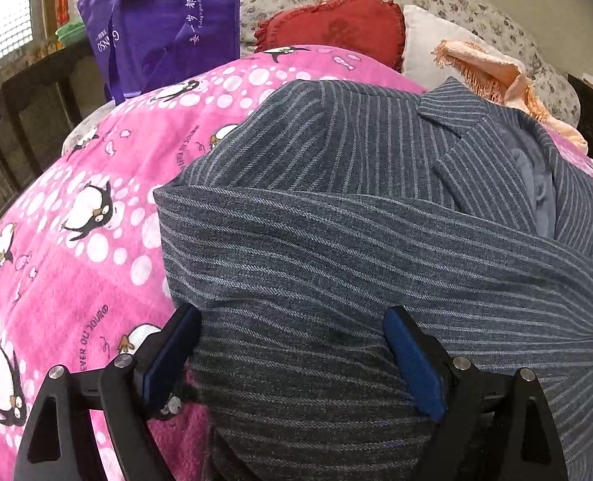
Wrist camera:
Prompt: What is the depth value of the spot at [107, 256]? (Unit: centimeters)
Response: 11.7 cm

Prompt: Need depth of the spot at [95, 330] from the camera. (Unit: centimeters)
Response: 9.4 cm

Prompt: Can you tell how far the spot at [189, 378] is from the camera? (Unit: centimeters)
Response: 9.0 cm

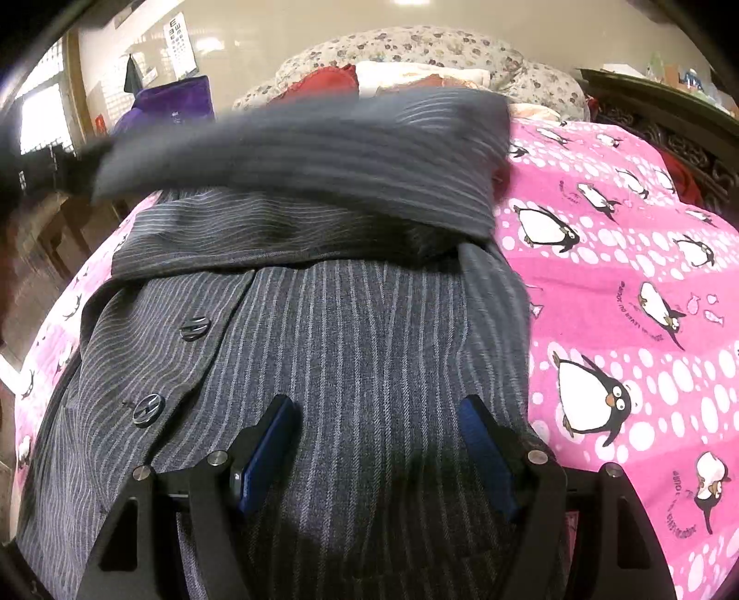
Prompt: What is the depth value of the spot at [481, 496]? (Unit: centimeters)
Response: 8.8 cm

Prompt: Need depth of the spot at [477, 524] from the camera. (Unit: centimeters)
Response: 8.1 cm

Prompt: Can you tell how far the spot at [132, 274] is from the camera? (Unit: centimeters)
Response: 18.6 cm

